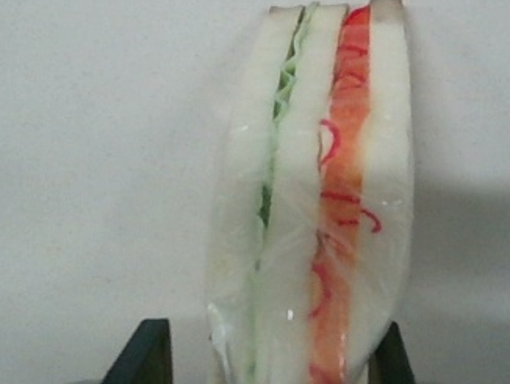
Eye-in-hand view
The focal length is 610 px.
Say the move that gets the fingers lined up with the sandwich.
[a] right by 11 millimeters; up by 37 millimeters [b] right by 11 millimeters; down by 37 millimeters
a
